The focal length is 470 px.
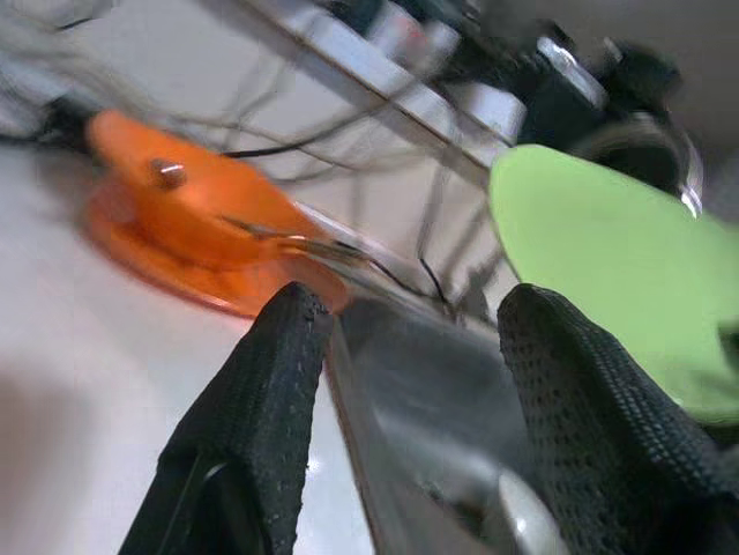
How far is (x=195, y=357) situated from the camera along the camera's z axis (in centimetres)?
25.9

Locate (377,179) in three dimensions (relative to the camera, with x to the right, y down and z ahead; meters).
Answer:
(0.005, -0.126, 0.604)

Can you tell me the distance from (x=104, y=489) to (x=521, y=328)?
0.161 meters

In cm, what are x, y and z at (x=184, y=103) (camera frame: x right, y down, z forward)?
(-20.3, -18.6, 49.7)

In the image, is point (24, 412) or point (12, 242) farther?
point (12, 242)

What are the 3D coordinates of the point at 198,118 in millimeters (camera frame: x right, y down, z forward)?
(-190, -172, 502)

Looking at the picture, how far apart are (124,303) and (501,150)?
48.7 cm

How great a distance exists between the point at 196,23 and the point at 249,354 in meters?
0.513

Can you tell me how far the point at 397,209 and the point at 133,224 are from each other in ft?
1.203

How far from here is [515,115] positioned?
0.567 meters

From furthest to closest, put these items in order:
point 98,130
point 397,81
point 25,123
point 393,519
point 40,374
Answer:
point 397,81
point 25,123
point 98,130
point 393,519
point 40,374

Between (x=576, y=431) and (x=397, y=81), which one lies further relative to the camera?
(x=397, y=81)

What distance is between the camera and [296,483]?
71 millimetres

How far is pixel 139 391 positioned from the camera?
0.704 ft

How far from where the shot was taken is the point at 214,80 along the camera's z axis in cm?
49.8

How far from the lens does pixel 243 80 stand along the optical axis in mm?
505

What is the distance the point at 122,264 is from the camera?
0.300 m

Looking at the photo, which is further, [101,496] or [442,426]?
[442,426]

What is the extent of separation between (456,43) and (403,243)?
260 mm

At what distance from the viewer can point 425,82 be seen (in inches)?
21.21

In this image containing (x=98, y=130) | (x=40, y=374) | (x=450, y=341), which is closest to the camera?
(x=40, y=374)

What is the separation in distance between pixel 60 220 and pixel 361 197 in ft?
1.199

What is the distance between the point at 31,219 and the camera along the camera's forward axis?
288 millimetres
